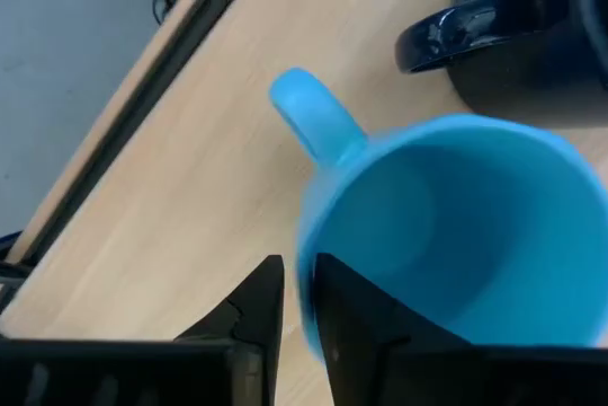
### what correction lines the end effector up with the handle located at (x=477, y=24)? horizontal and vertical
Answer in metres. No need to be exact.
right 0.06 and up 0.07

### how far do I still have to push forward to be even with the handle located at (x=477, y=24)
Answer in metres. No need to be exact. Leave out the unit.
0.03

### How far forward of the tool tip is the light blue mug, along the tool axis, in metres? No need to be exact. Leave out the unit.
0.03

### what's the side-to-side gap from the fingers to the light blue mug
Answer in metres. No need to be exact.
right 0.07

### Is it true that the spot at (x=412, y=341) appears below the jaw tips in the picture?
yes

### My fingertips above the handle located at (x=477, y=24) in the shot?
no

